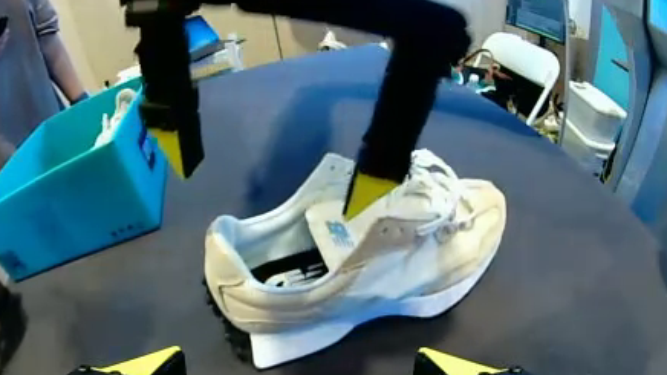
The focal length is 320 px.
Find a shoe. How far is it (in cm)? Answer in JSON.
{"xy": [299, 273], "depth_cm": 26.7}
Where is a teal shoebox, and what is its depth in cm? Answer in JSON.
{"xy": [68, 199], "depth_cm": 33.0}
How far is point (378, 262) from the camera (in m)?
0.21
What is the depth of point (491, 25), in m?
1.86
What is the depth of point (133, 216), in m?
0.38
